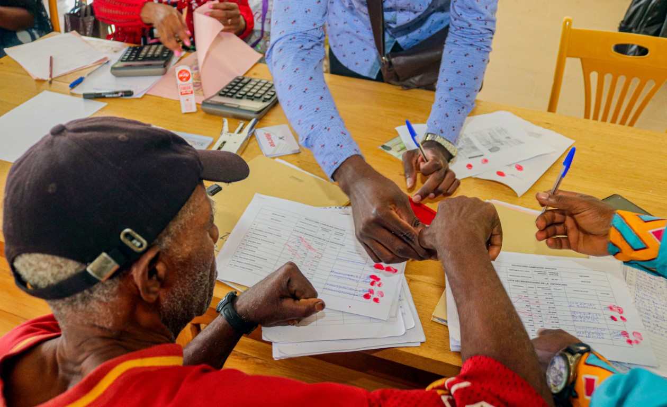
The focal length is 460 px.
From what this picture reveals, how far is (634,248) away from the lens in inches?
39.4

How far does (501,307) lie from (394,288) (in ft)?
0.87

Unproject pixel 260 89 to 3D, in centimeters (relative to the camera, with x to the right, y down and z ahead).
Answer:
(-25, -40, 162)

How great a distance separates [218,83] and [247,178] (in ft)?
1.83

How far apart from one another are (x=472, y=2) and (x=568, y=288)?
0.86 metres

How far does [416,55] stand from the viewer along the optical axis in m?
1.54

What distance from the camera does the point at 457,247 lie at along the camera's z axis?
0.89 meters

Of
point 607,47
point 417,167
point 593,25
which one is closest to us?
point 417,167

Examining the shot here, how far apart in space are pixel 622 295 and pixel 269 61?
1.13 m

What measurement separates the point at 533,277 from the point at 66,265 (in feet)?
2.95

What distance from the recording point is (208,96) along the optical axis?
5.35 ft

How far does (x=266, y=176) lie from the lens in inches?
51.5

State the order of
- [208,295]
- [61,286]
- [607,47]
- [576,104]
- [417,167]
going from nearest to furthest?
[61,286] < [208,295] < [417,167] < [607,47] < [576,104]

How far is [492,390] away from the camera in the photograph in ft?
2.32

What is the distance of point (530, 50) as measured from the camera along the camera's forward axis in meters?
3.77

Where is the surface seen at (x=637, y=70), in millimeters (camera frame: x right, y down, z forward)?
(1056, -462, 1614)

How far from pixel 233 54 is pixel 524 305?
140cm

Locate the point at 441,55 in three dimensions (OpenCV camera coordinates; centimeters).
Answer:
(36, -49, 155)

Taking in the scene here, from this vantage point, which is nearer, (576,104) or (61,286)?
(61,286)

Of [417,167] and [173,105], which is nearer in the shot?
[417,167]

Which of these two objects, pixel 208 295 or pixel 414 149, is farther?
pixel 414 149

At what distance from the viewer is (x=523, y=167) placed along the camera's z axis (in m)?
1.32

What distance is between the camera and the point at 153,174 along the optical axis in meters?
0.69
